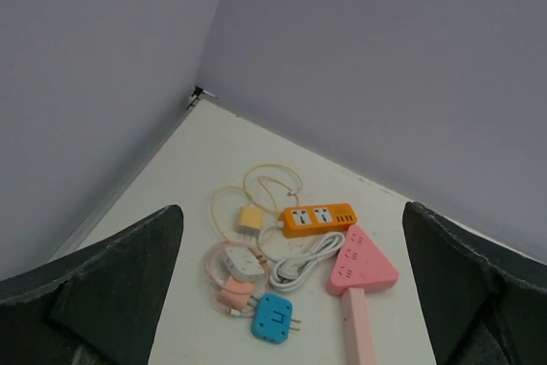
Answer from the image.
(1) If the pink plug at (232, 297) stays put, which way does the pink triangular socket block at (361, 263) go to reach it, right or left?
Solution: left
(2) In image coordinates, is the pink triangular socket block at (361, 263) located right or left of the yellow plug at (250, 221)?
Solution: right
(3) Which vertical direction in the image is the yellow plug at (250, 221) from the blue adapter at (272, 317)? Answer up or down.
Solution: up
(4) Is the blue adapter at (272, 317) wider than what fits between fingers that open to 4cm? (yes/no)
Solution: Yes
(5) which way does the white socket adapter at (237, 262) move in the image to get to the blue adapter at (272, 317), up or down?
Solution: down
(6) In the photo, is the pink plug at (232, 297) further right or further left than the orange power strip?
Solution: left
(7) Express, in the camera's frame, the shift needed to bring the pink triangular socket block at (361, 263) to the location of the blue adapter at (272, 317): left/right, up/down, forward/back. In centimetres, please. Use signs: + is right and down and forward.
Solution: -14.7, 4.5, -11.8
